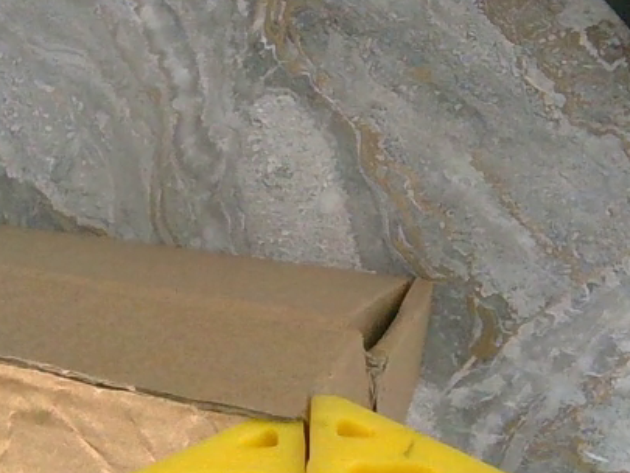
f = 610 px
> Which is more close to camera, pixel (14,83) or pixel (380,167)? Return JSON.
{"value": "pixel (380,167)"}
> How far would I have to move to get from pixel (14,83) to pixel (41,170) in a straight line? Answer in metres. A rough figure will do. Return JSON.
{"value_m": 0.06}
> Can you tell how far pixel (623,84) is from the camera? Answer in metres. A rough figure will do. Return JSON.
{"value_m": 0.26}
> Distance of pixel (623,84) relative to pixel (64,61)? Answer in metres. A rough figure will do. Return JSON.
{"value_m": 0.29}
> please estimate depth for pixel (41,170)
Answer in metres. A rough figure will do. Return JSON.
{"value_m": 0.34}
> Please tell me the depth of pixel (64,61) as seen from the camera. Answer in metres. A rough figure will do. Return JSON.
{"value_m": 0.34}
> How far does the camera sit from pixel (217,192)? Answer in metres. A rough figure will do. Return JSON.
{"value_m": 0.31}
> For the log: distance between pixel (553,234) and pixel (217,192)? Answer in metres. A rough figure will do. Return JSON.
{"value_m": 0.16}
